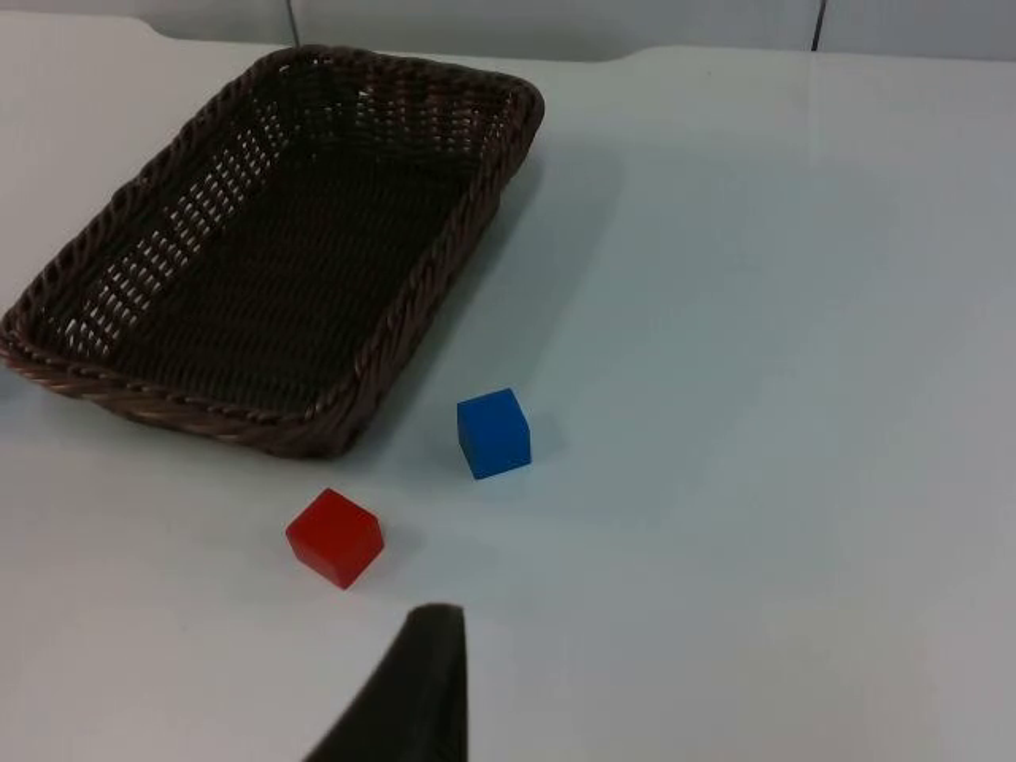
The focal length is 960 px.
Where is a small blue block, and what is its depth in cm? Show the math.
Location: (494, 431)
Opposite edges: (482, 396), (506, 472)
Size in pixels = √((506 − 482)² + (472 − 396)²) = 80 px
Actual size ≈ 4.0 cm
Depth = focal length × actual size / size in pixels = 960 × 4.0 / 80 = 48.0 cm
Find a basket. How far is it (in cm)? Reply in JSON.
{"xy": [269, 253], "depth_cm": 58.2}
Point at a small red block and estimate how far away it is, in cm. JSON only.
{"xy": [337, 537], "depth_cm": 43.1}
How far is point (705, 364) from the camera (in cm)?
52.4
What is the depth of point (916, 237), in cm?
58.3
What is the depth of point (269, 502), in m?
0.48
